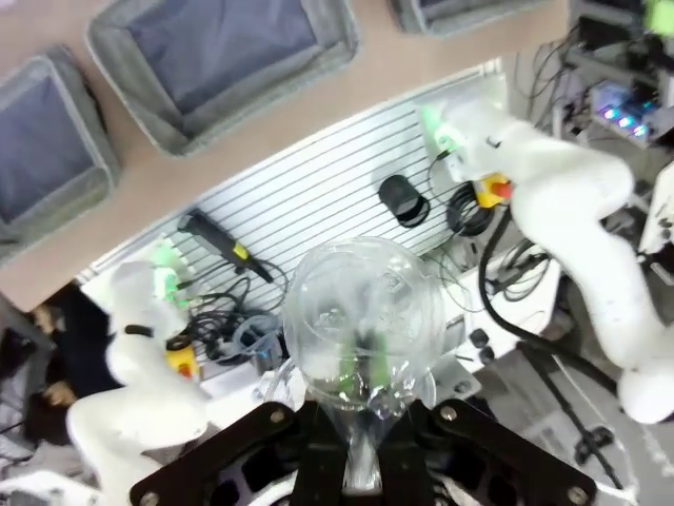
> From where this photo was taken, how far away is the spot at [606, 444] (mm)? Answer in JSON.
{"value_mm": 1046}
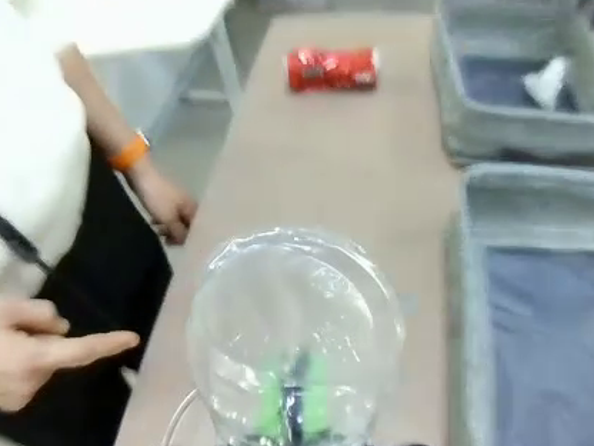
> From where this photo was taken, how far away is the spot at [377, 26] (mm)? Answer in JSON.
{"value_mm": 811}
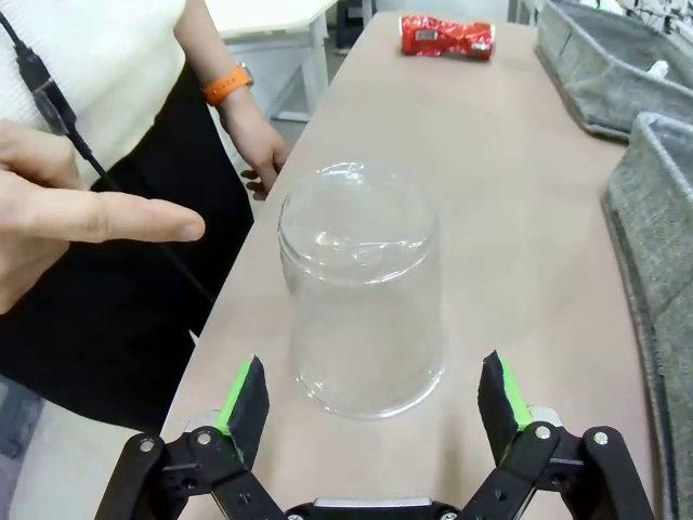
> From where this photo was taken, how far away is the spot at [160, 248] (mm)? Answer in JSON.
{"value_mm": 294}
